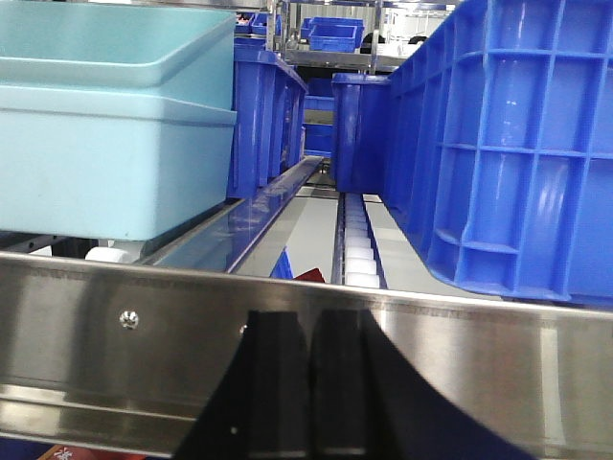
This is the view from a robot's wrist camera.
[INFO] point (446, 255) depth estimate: 11.5 inches
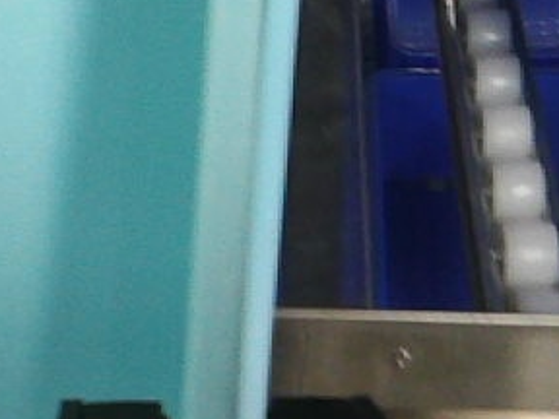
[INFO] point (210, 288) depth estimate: 4.8 inches
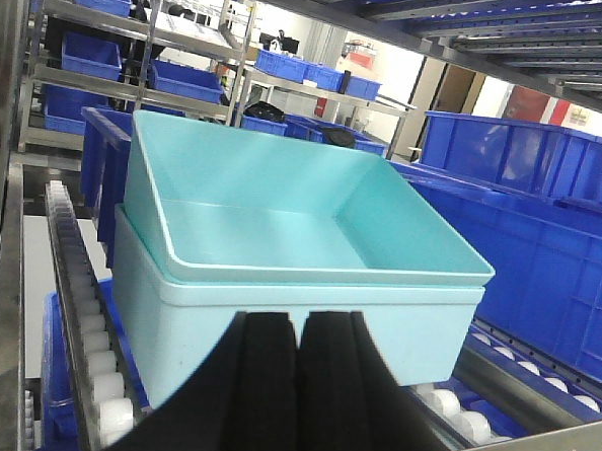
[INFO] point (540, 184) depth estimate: 40.5 inches
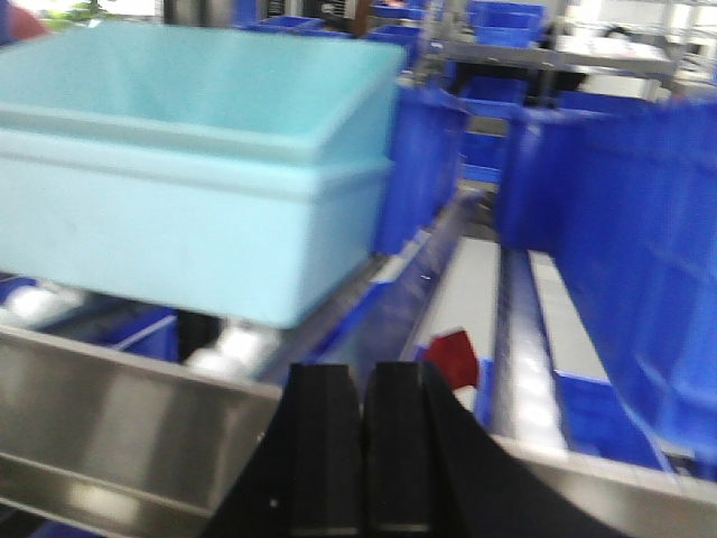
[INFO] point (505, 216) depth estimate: 27.6 inches
